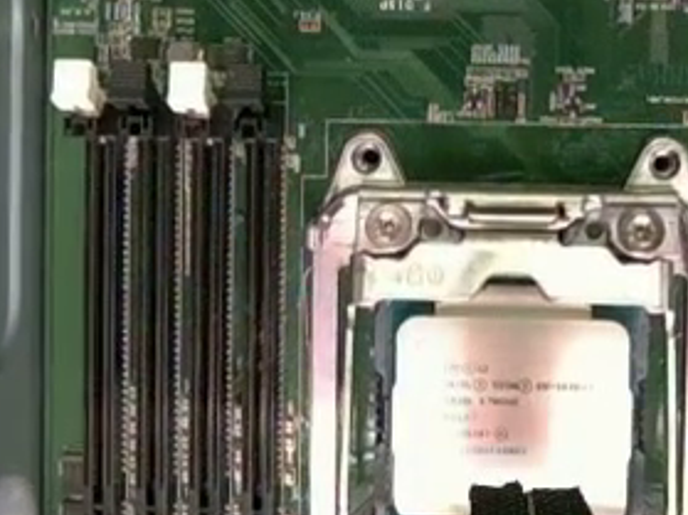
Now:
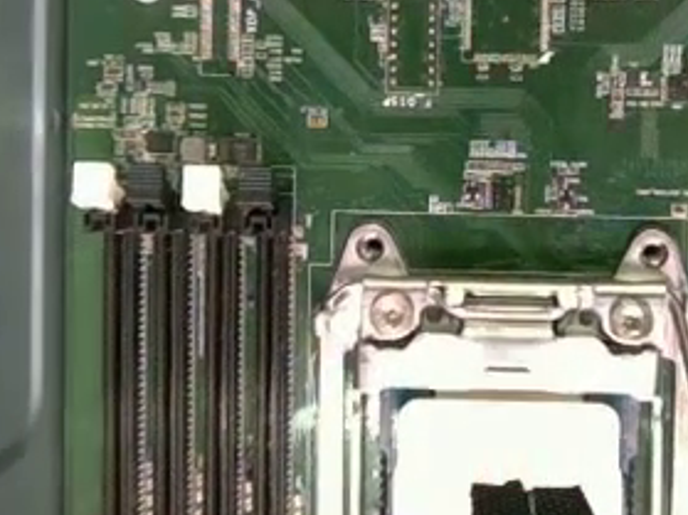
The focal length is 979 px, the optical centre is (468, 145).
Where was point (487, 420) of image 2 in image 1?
[489, 337]
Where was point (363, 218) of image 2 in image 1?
[359, 127]
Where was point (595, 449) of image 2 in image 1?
[606, 373]
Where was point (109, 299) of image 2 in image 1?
[91, 212]
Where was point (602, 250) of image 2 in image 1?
[611, 159]
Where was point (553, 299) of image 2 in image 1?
[559, 210]
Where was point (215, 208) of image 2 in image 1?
[202, 108]
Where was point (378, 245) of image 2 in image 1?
[374, 155]
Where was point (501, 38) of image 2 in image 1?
out of view
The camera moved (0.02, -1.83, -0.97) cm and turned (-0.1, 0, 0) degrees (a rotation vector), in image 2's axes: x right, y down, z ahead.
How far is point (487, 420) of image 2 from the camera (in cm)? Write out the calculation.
In image 1: (489, 337)
Lens distortion: small
Corrected for the turn = (489, 337) rotated by (0.1, 0, 0) degrees = (489, 335)
Disparity in y = 335 − 420 = -85 px
Pixels from centre = 335 − 145 = 190 px
Depth = (focal length × move down − pixels from centre × move ahead) ÷ disparity = (979 × (-1.83) − 190 × (-0.97)) ÷ (-85) = (-1791.57 − (-184.3)) ÷ (-85) = -1607.27 ÷ (-85) = 18.9 cm
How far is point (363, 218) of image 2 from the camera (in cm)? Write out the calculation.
In image 1: (359, 127)
Lens distortion: small
Corrected for the turn = (359, 127) rotated by (0.1, 0, 0) degrees = (359, 125)
Disparity in y = 125 − 218 = -93 px
Pixels from centre = 125 − 145 = -20 px
Depth = (focal length × move down − pixels from centre × move ahead) ÷ disparity = (979 × (-1.83) − (-20) × (-0.97)) ÷ (-93) = (-1791.57 − 19.4) ÷ (-93) = -1810.97 ÷ (-93) = 19.5 cm
